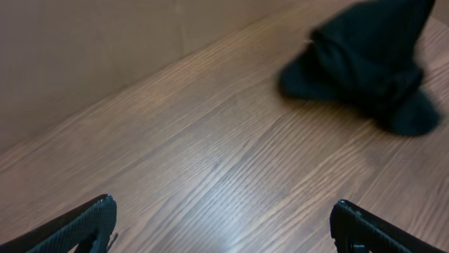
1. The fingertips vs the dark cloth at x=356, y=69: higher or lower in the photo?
lower
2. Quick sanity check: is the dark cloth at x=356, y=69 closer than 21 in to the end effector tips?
yep
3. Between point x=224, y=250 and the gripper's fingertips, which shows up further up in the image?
the gripper's fingertips
